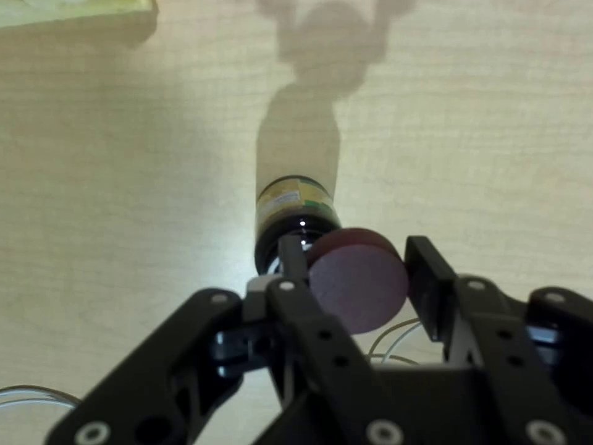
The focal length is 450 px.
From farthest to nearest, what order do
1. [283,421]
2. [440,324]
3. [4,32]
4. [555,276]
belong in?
[555,276] > [4,32] > [440,324] > [283,421]

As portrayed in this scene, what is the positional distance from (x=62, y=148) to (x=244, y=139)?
0.105 meters

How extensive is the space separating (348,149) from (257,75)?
66 millimetres

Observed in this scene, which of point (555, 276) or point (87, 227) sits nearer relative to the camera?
point (87, 227)

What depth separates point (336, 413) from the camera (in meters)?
0.073

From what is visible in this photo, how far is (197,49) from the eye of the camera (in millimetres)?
240

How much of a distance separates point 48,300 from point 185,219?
0.110 meters

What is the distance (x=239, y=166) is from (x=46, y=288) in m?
0.153

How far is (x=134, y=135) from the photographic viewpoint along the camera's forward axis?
25.5cm

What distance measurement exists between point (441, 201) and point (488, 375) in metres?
0.209

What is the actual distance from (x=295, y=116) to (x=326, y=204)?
5.8cm

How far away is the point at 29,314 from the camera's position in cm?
29.6

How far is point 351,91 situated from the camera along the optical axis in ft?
0.833

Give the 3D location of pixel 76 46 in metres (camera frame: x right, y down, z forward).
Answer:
(-0.116, -0.093, 0.235)

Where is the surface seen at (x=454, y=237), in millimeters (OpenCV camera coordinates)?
(100, 10, 294)

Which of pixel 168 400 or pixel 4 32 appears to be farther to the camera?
pixel 4 32

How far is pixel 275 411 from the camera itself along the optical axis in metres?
0.342

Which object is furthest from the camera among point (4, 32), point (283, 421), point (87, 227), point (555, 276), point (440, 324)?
point (555, 276)

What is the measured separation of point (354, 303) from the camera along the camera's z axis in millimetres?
161

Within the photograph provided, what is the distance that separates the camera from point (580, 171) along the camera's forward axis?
28.2cm

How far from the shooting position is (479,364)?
0.302 feet

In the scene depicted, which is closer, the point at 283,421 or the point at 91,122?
the point at 283,421

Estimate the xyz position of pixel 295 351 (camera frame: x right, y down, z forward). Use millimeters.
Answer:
(0, 27, 96)
